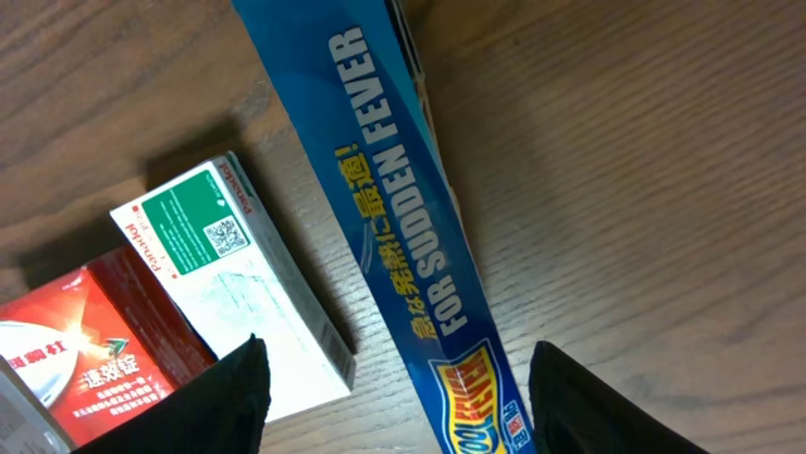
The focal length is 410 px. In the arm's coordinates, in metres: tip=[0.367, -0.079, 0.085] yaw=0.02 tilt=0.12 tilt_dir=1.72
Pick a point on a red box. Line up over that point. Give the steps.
Red box: pixel (102, 347)
Going straight down, the gripper lands at: (398, 375)
Gap right in the picture ≈ -0.131 m
Gap up in the picture ≈ -0.042 m, after correcting for the viewing angle (in raw pixels, the point is above the landing spot)
Picture right, in the arm's axes = (cos(yaw), sin(yaw)) = (cos(0.02), sin(0.02)) = (1.000, 0.020)
Picture up, in the arm's axes = (-sin(yaw), cos(yaw)) = (-0.020, 1.000)
Move = gap right × picture right + gap up × picture up = -0.131 × (1.000, 0.020) + (-0.042) × (-0.020, 1.000) = (-0.130, -0.045) m
Target = tip + move = (0.367, -0.079) + (-0.130, -0.045) = (0.237, -0.124) m
Length of the move = √((-0.130)² + (-0.045)²) = 0.138 m
Lined up before the move (within 0.02 m)? 0.138 ≥ 0.02, so no
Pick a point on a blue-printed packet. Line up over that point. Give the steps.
Blue-printed packet: pixel (334, 43)
Going straight down, the gripper lands at: (398, 375)
Gap right in the picture ≈ -0.011 m
Gap up in the picture ≈ 0.069 m
Picture right, in the arm's axes = (cos(yaw), sin(yaw)) = (cos(0.02), sin(0.02)) = (1.000, 0.020)
Picture up, in the arm's axes = (-sin(yaw), cos(yaw)) = (-0.020, 1.000)
Move = gap right × picture right + gap up × picture up = -0.011 × (1.000, 0.020) + 0.069 × (-0.020, 1.000) = (-0.012, 0.069) m
Target = tip + move = (0.367, -0.079) + (-0.012, 0.069) = (0.355, -0.010) m
Length of the move = √((-0.012)² + 0.069²) = 0.070 m
Lined up before the move (within 0.02 m)? 0.070 ≥ 0.02, so no
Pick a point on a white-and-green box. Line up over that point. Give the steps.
White-and-green box: pixel (197, 226)
Going straight down, the gripper lands at: (398, 375)
Gap right in the picture ≈ -0.082 m
Gap up in the picture ≈ 0.013 m
Picture right, in the arm's axes = (cos(yaw), sin(yaw)) = (cos(0.02), sin(0.02)) = (1.000, 0.020)
Picture up, in the arm's axes = (-sin(yaw), cos(yaw)) = (-0.020, 1.000)
Move = gap right × picture right + gap up × picture up = -0.082 × (1.000, 0.020) + 0.013 × (-0.020, 1.000) = (-0.082, 0.011) m
Target = tip + move = (0.367, -0.079) + (-0.082, 0.011) = (0.285, -0.068) m
Length of the move = √((-0.082)² + 0.011²) = 0.083 m
Lined up before the move (within 0.02 m)? 0.083 ≥ 0.02, so no
